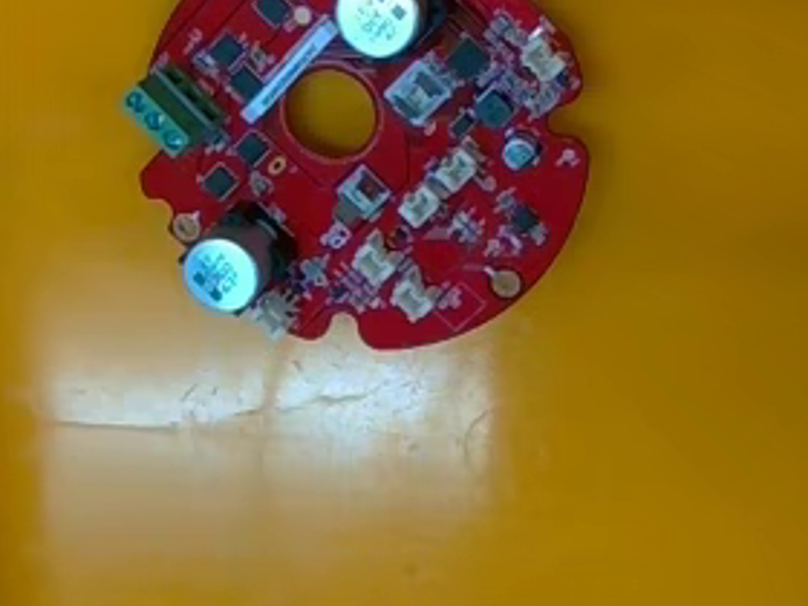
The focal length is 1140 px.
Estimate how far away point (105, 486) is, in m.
0.283
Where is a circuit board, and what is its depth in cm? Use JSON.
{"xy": [463, 189], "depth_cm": 23.1}
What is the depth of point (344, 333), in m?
0.262
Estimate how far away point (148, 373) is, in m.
0.268
